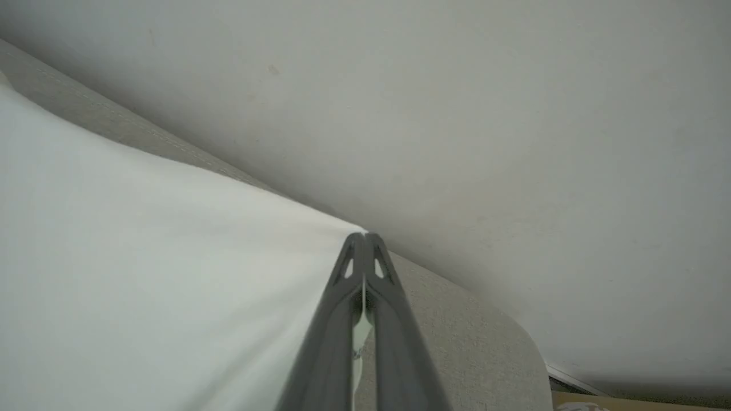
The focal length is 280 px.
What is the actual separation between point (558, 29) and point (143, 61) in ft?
1.153

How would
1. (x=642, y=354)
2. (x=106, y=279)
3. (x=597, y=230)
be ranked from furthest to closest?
(x=642, y=354)
(x=597, y=230)
(x=106, y=279)

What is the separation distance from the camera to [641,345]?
40.0cm

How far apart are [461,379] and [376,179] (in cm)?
21.2

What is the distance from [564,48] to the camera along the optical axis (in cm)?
15.4

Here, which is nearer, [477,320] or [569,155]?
[569,155]

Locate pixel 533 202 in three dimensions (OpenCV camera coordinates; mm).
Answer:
(153, -3, 251)

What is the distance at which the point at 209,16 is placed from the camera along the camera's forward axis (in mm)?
211

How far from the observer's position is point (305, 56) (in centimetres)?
21.3

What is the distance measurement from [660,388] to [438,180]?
0.694 meters

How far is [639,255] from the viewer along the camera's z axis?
258 mm

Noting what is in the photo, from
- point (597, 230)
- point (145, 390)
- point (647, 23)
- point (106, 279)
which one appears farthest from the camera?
point (597, 230)

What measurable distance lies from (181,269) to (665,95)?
34.2 centimetres

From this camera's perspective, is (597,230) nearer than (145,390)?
No

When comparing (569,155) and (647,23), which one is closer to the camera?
(647,23)

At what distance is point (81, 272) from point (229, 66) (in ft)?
0.641

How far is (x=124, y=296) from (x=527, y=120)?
31.2cm

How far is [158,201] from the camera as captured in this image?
22.6 centimetres

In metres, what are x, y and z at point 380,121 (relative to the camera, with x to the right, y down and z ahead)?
(0.015, -0.071, 0.237)

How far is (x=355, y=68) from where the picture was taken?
20.7 centimetres

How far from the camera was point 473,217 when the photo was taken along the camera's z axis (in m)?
0.296

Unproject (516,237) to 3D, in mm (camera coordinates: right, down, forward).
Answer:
(164, 33, 299)

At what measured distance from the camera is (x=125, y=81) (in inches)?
12.05
